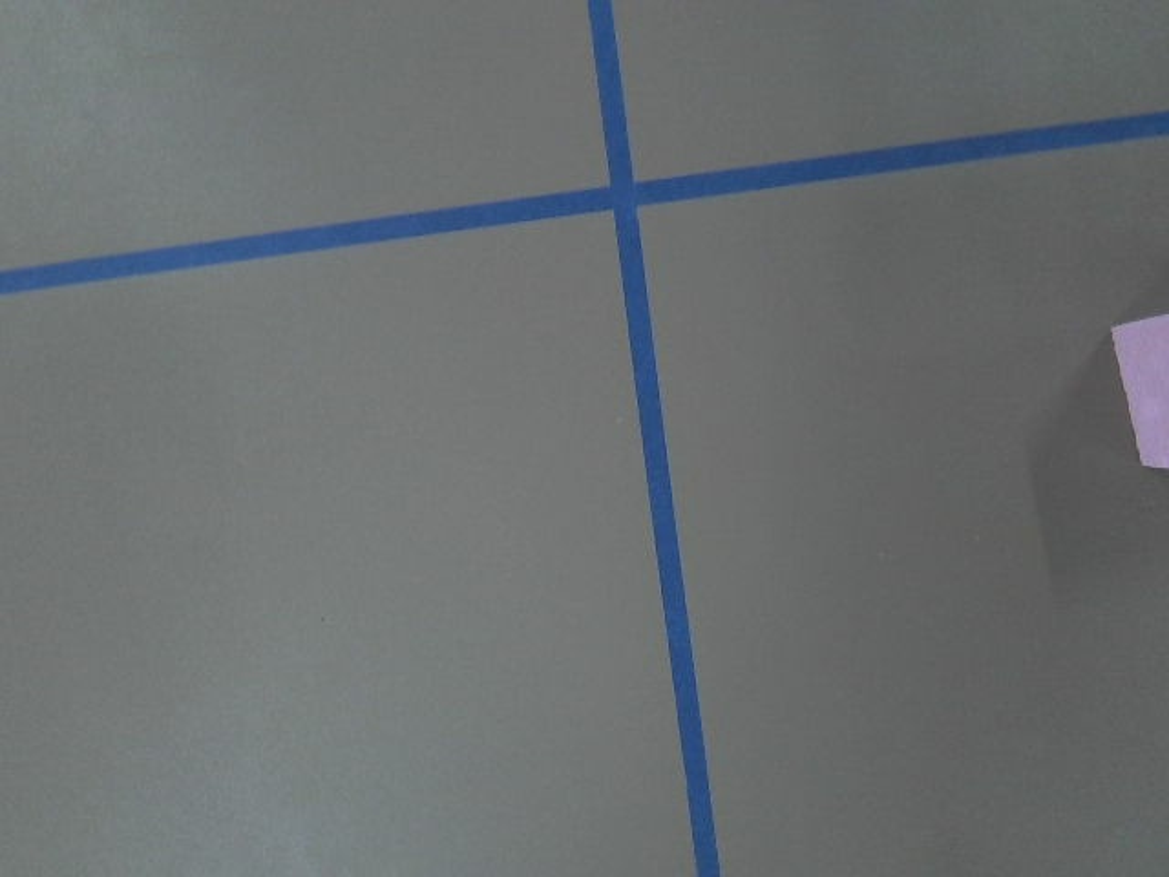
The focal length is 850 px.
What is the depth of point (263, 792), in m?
0.374
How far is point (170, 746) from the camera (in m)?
0.374
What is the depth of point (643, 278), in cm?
36.2
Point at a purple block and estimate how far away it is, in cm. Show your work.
Location: (1142, 342)
Edges: (1140, 320), (1140, 459)
Span in the image = 459 − 320 = 139 px
Real span ≈ 6.1 cm
Depth = focal length × real span / span in the image = 850 × 6.1 / 139 = 37.3 cm
